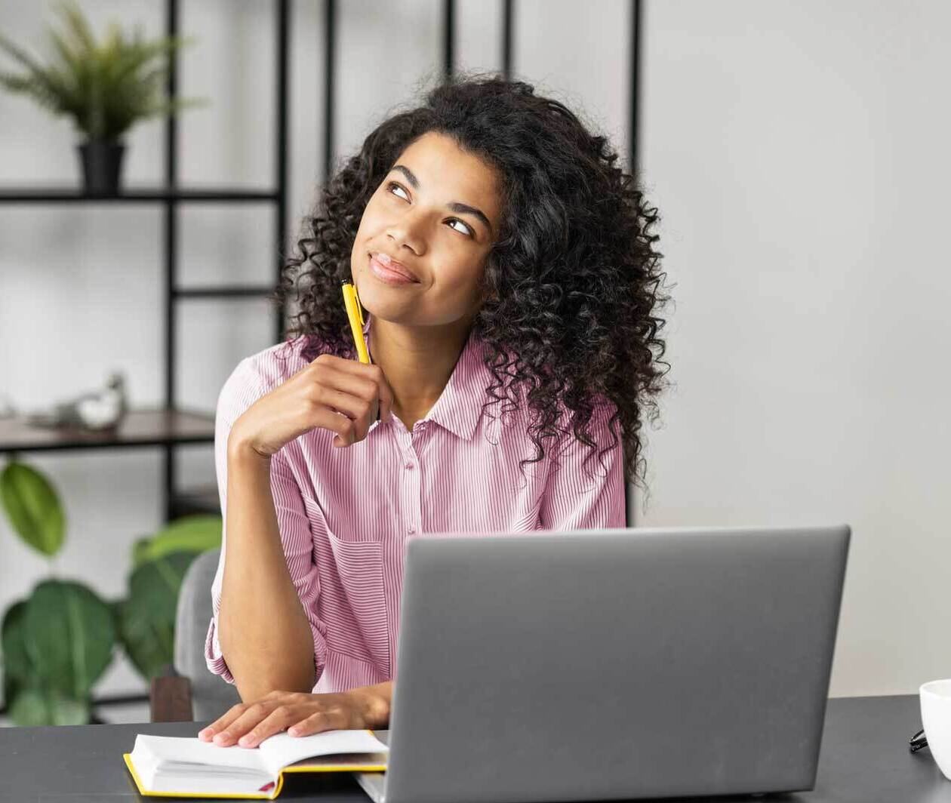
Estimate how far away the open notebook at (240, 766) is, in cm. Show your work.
Endpoints: (127, 769), (388, 762)
Physical span ≈ 24.4 cm
Span in pixels = √((388 − 127)² + (769 − 762)²) = 261 px
Focal length ≈ 3340 px
Depth = focal length × physical span / span in pixels = 3340 × 24.4 / 261 = 312.2 cm
